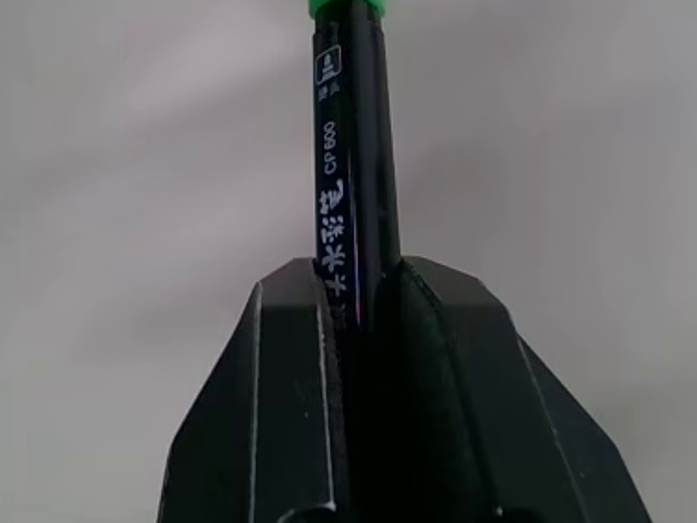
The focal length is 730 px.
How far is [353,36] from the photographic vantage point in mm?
105

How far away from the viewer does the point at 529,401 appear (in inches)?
2.64

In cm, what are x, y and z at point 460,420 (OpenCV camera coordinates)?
(0.9, 1.4, 6.5)

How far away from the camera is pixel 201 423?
0.064 metres

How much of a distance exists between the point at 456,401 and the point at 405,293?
0.022 metres

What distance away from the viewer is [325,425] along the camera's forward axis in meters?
0.063

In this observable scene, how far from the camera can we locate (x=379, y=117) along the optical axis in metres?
0.103

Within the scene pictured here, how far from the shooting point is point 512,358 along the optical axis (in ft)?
0.231

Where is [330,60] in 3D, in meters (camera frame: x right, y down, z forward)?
(-0.003, -0.029, 0.105)

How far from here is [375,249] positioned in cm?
9.4

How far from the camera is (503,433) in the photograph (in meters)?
0.064

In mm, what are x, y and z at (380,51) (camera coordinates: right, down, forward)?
(5, -31, 108)

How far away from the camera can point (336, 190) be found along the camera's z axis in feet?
0.324

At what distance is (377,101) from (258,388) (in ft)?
0.172
